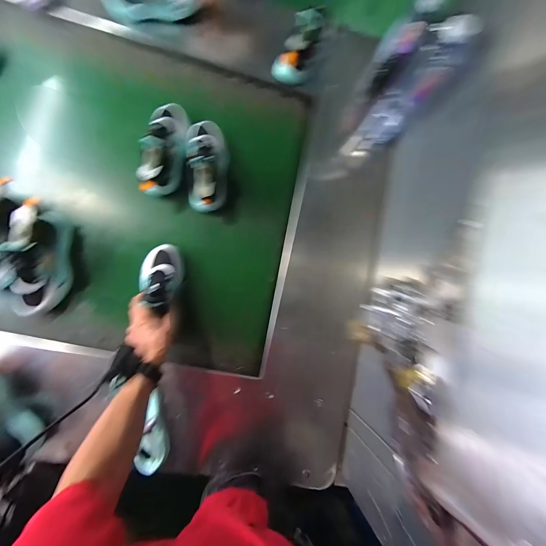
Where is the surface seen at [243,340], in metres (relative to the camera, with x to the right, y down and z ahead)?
(-0.076, 0.172, 0.658)

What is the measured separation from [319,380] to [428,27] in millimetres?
879

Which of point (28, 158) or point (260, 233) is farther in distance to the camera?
point (28, 158)

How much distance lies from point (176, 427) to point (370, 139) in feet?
3.026

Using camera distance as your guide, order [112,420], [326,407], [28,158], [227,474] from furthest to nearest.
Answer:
1. [28,158]
2. [326,407]
3. [227,474]
4. [112,420]

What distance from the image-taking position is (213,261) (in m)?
0.651

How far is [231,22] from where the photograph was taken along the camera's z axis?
808 mm

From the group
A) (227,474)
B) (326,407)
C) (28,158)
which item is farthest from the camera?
(28,158)

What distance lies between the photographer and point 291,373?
2.151 feet

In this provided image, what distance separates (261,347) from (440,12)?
0.868 m

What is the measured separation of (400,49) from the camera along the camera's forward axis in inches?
25.71

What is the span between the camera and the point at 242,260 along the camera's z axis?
66.7 cm

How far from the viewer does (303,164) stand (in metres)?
0.691

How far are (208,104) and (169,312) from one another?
0.564 meters

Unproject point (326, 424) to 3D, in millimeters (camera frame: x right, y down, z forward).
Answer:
(135, 384, 653)

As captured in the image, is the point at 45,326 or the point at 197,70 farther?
the point at 197,70

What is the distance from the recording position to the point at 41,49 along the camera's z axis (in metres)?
0.762

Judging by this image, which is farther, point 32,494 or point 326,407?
point 326,407

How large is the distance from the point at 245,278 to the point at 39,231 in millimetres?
452

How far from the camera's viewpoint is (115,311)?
0.636 meters

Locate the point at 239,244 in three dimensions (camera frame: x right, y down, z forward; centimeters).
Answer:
(-8.6, -7.4, 66.6)

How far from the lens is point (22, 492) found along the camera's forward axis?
0.387 meters

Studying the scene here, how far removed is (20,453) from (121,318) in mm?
306
